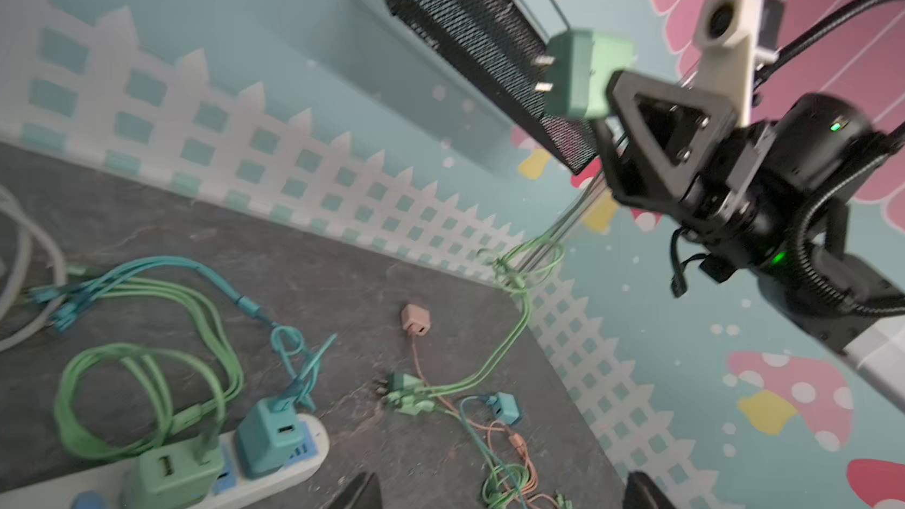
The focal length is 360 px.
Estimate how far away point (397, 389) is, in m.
0.449
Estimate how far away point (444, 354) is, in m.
0.611
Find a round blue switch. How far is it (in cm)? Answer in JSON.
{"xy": [89, 504], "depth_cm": 21.8}
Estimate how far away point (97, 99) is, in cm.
39.4
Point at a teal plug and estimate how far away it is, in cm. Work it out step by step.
Location: (268, 435)
Endpoints: (255, 404), (280, 467)
Size in pixels = √((280 − 255)² + (467 − 404)²) = 68 px
Physical size ≈ 4.9 cm
Depth = focal length × physical size ÷ size in pixels = 360 × 4.9 ÷ 68 = 25.9 cm
